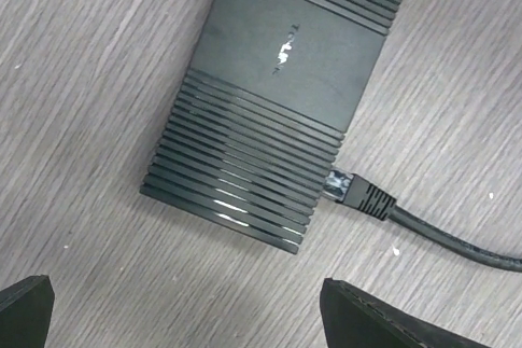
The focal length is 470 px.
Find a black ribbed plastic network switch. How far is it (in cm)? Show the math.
Location: (290, 44)
Endpoints: (196, 50), (353, 114)
Apparent size = sqrt((353 - 196)**2 + (114 - 50)**2) = 170 px
True size ~ 6.3 cm
Distance = focal length * true size / apparent size = 470 * 6.3 / 170 = 17.4 cm
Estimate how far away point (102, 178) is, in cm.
19.9
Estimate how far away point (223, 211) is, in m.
0.174
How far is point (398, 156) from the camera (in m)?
0.203
